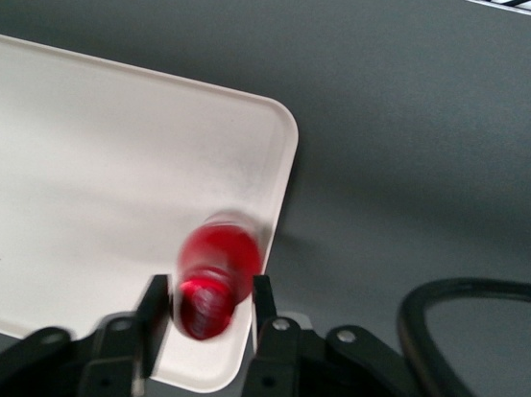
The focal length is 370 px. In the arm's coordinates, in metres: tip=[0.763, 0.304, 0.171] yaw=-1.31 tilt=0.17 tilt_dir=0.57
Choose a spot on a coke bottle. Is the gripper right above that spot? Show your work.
Coke bottle: at (219, 273)
Where the gripper would land: (204, 295)
Offset right in the image ~ 0.007 m
Offset up in the image ~ 0.010 m
Image right, in the arm's axes = (cos(yaw), sin(yaw)) = (cos(-1.31), sin(-1.31)) = (0.258, -0.966)
Image up, in the arm's axes = (-sin(yaw), cos(yaw)) = (0.966, 0.258)
Move = offset right * image right + offset up * image up = 0.007 * (0.258, -0.966) + 0.010 * (0.966, 0.258) = (0.011, -0.004) m
Goal = tip + move = (0.763, 0.304) + (0.011, -0.004) = (0.774, 0.300) m
Distance to move = sqrt(0.011**2 + (-0.004)**2) = 0.012 m
Lined up (within 0.02 m)? 0.012 < 0.02, so yes
